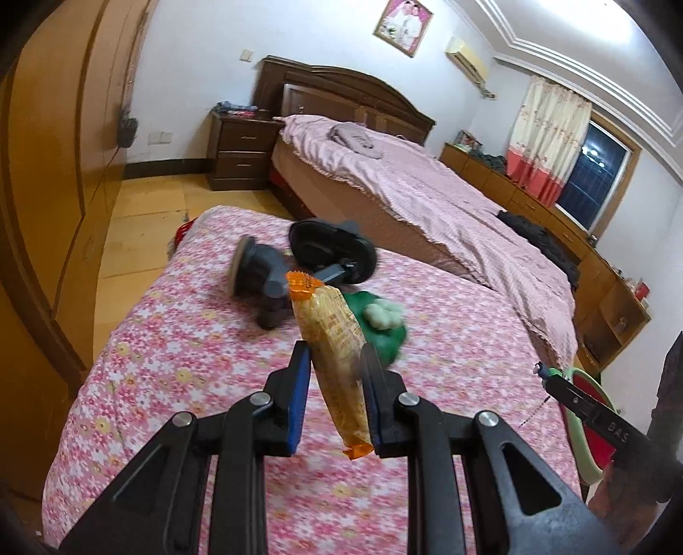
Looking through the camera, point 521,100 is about 2.213 m away.
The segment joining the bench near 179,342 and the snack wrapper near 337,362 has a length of 0.157 m.
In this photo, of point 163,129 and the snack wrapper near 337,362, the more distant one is point 163,129.
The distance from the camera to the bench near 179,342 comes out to 0.189 m.
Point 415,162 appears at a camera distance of 1.876 m.
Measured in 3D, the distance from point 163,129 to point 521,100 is 4.004 m.
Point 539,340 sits 0.609 m from the camera.
